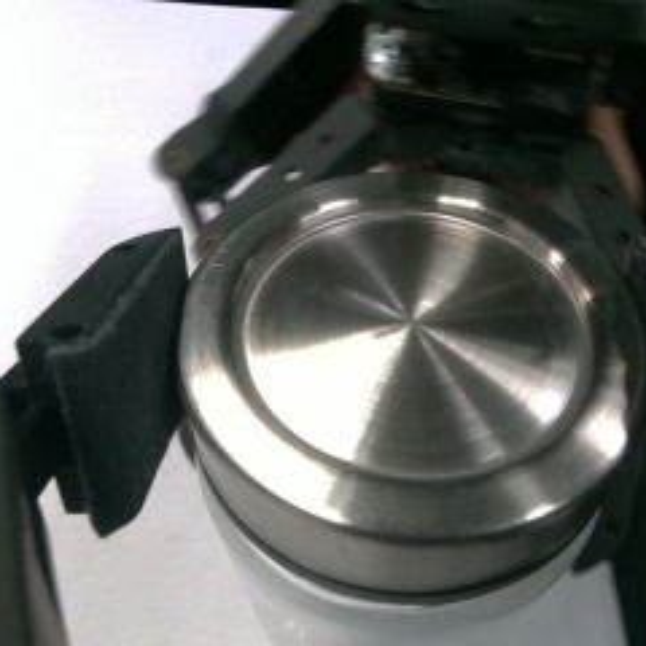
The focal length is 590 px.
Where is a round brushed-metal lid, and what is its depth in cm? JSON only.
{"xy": [405, 370], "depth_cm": 8.2}
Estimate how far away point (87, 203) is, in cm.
31.5
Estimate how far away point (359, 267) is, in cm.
9.2
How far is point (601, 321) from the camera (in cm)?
8.7
